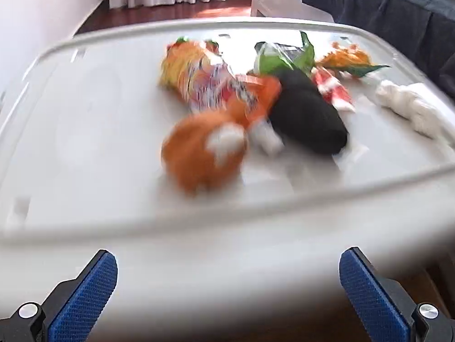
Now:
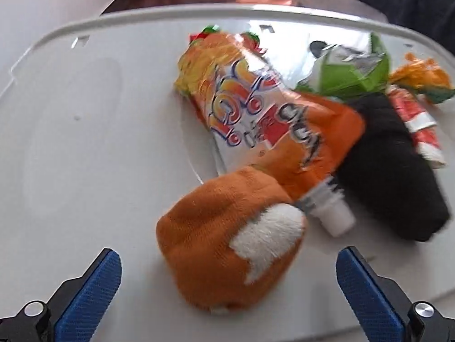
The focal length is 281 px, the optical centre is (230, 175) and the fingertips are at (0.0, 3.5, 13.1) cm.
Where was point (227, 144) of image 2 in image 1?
[199, 109]
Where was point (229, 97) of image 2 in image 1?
[198, 81]
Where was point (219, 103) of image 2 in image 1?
[191, 85]
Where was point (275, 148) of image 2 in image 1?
[228, 107]
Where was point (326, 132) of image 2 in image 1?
[259, 94]
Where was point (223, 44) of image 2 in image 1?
[192, 49]
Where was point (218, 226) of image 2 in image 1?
[196, 136]
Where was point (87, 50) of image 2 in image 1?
[86, 60]
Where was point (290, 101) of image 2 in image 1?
[236, 79]
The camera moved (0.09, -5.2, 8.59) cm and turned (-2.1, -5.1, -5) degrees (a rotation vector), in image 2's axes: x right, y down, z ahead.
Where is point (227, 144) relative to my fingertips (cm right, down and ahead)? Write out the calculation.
In image 1: (199, 109)
Lens distortion: small
With the camera's turn undone = (199, 109) rotated by (2.1, 5.1, 5) degrees = (230, 97)
Parallax in y = 97 - 144 = -47 px
Pixels from centre = 97 - 175 = -78 px
Depth = (focal length * move down - pixels from centre * move ahead) / parallax = (281 * (-5.2) - (-78) * 8.59) / (-47) = (-1461.2 - (-670.02)) / (-47) = -791.18 / (-47) = 16.8 cm
Right of the camera = (x - centre x) * depth / focal length = (227 - 230) * 16.8 / 281 = -0.2 cm
Down from the camera = (y - centre y) * depth / focal length = (144 - 175) * 16.8 / 281 = -1.9 cm
Offset = (right, down, depth) - fingertips = (-0.2, -1.9, 16.8) - (0.0, 3.5, 13.1) = (-0.2, -5.4, 3.7) cm
Is that point where the fingertips would close? no
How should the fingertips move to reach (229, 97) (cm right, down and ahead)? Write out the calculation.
In image 1: (198, 81)
Lens distortion: too large to triangulate
Depth ≈ 16.0 cm
Right of the camera ≈ -0.1 cm
Down from the camera ≈ -4.6 cm
Offset = (right, down, depth) - fingertips = (-0.1, -4.6, 16.0) - (0.0, 3.5, 13.1) = (-0.1, -8.1, 2.9) cm
Is that point where the fingertips would close? no
